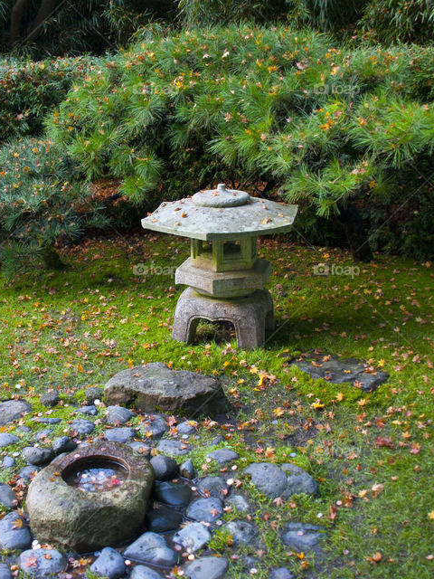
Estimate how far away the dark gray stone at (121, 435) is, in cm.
377.3
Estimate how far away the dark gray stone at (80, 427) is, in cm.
386.3
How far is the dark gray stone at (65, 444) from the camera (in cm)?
362.8
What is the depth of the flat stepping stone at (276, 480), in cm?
330.1
